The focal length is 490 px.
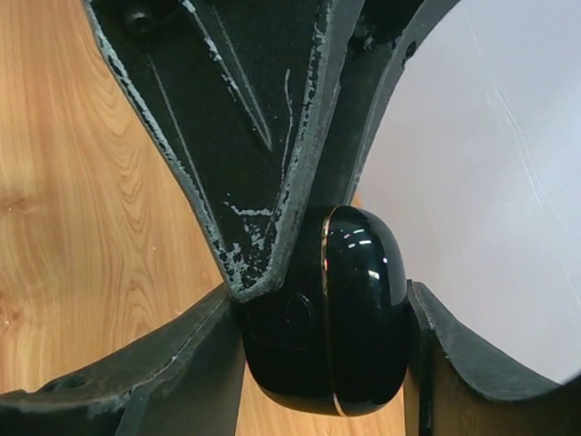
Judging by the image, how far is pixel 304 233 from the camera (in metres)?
0.125

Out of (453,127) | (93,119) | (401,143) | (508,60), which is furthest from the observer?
(401,143)

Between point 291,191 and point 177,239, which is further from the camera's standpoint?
point 177,239

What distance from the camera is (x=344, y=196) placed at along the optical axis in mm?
137

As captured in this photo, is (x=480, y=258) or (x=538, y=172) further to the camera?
(x=480, y=258)

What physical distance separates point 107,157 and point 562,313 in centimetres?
47.3

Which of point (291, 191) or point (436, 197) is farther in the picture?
point (436, 197)

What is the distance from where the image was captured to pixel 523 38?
515 mm

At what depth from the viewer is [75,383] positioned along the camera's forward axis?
3.03 inches

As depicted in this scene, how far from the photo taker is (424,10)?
0.461 feet

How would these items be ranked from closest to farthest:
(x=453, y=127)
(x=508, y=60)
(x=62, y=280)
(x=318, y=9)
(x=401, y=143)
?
(x=318, y=9)
(x=62, y=280)
(x=508, y=60)
(x=453, y=127)
(x=401, y=143)

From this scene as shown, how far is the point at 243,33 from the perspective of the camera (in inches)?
4.59

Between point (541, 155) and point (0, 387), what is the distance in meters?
0.520

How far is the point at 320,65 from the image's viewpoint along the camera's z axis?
10.9cm

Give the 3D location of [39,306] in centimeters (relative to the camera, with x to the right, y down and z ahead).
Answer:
(-19.4, 7.0, 40.0)

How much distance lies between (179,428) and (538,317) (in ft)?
1.615

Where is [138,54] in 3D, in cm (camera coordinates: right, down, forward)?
(-3.6, -3.9, 12.4)

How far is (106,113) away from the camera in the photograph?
0.506 metres

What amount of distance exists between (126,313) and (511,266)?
390mm

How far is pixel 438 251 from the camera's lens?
58.6 centimetres

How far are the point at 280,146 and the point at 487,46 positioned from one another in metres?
0.521

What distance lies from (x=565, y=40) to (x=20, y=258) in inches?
21.32

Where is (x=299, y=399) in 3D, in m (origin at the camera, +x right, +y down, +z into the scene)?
(0.003, 0.048, 0.129)
